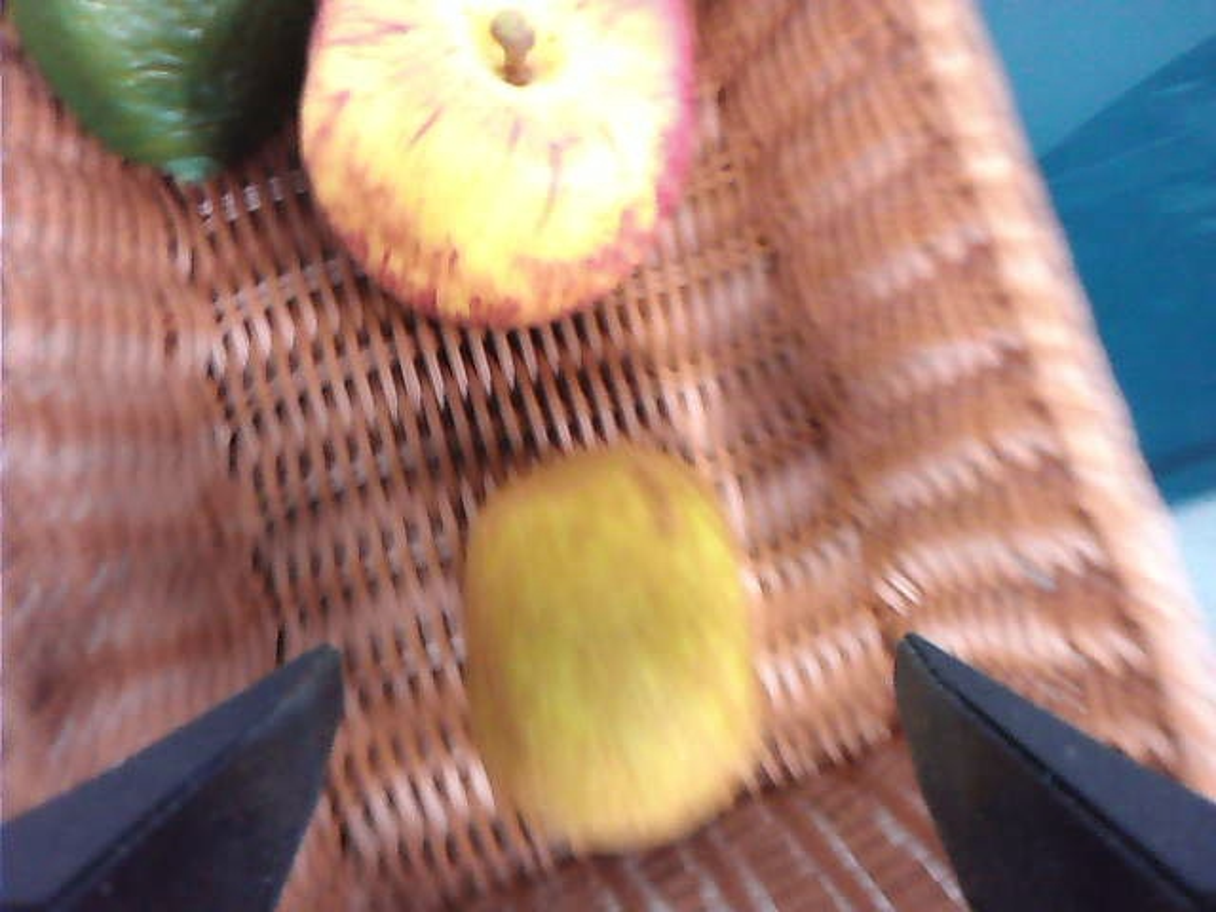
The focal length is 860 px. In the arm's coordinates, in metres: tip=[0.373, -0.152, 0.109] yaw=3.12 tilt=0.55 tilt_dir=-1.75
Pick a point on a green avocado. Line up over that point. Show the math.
Green avocado: pixel (179, 84)
Going straight down, the gripper lands at: (618, 658)
Gap right in the picture ≈ -0.079 m
Gap up in the picture ≈ 0.103 m
Picture right, in the arm's axes = (cos(yaw), sin(yaw)) = (cos(3.12), sin(3.12)) = (-1.000, 0.022)
Picture up, in the arm's axes = (-sin(yaw), cos(yaw)) = (-0.022, -1.000)
Move = gap right · picture right + gap up · picture up = -0.079 · (-1.000, 0.022) + 0.103 · (-0.022, -1.000) = (0.077, -0.105) m
New position = tip + move = (0.373, -0.152) + (0.077, -0.105) = (0.450, -0.257) m
Distance to move = √(0.077² + (-0.105)²) = 0.130 m
Lined up to begin with (within 0.02 m)? 0.130 ≥ 0.02, so no
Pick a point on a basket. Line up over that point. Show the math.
Basket: pixel (255, 455)
Going straight down, the gripper lands at: (618, 658)
Gap right in the picture ≈ -0.075 m
Gap up in the picture ≈ 0.042 m
Picture right, in the arm's axes = (cos(yaw), sin(yaw)) = (cos(3.12), sin(3.12)) = (-1.000, 0.022)
Picture up, in the arm's axes = (-sin(yaw), cos(yaw)) = (-0.022, -1.000)
Move = gap right · picture right + gap up · picture up = -0.075 · (-1.000, 0.022) + 0.042 · (-0.022, -1.000) = (0.074, -0.044) m
New position = tip + move = (0.373, -0.152) + (0.074, -0.044) = (0.447, -0.196) m
Distance to move = √(0.074² + (-0.044)²) = 0.086 m
Lined up to begin with (within 0.02 m)? 0.086 ≥ 0.02, so no
